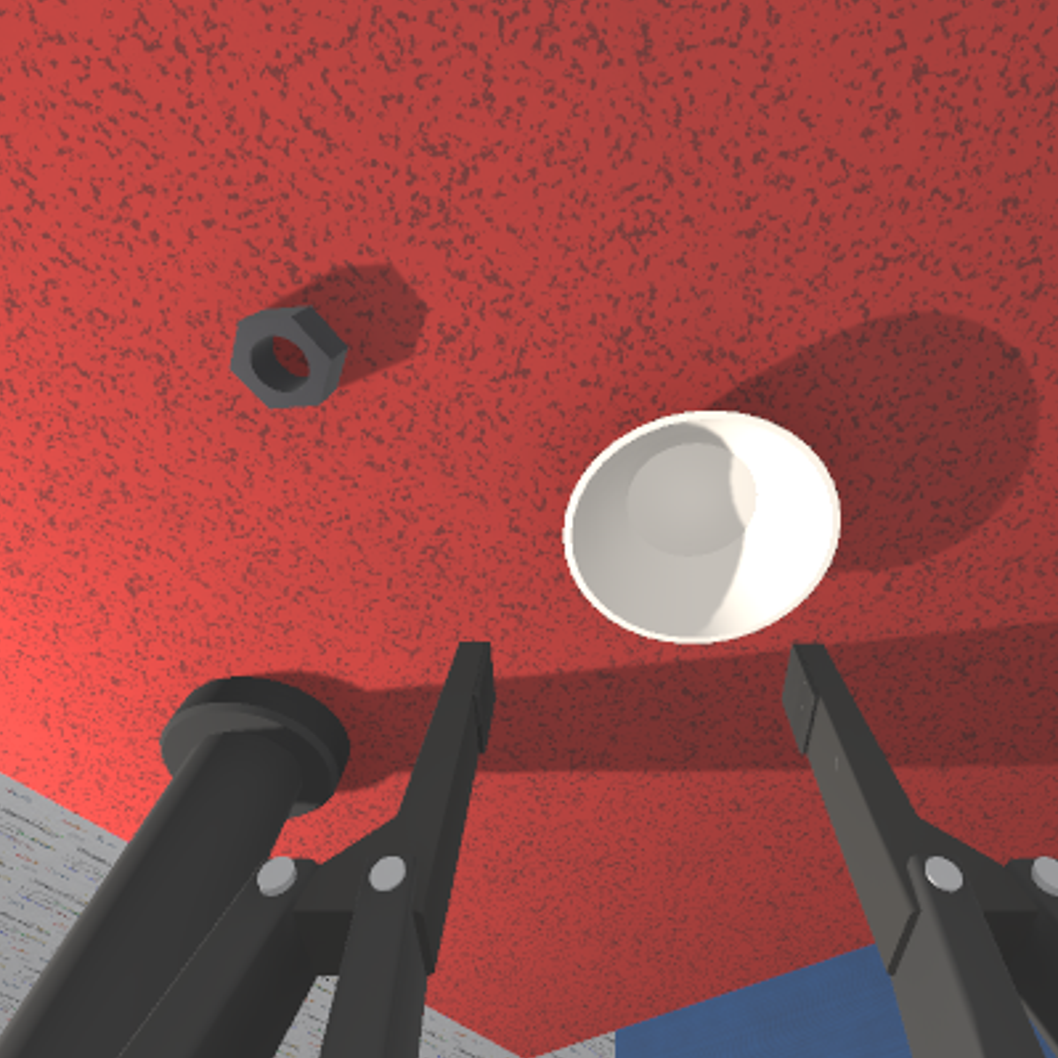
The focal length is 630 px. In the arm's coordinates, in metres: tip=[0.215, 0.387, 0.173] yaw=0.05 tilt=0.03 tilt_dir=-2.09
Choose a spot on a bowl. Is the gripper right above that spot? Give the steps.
Bowl: pixel (701, 526)
Going straight down, the gripper lands at: (627, 448)
Error right in the image ≈ 0.033 m
Error up in the image ≈ -0.043 m
Image right, in the arm's axes = (cos(yaw), sin(yaw)) = (cos(0.05), sin(0.05)) = (0.999, 0.050)
Image up, in the arm's axes = (-sin(yaw), cos(yaw)) = (-0.050, 0.999)
Move = error right × image right + error up × image up = 0.033 × (0.999, 0.050) + (-0.043) × (-0.050, 0.999) = (0.035, -0.041) m
New position = tip + move = (0.215, 0.387) + (0.035, -0.041) = (0.250, 0.346) m
Distance to move = √(0.035² + (-0.041)²) = 0.054 m
Lined up (within 0.02 m)? 0.054 ≥ 0.02, so no
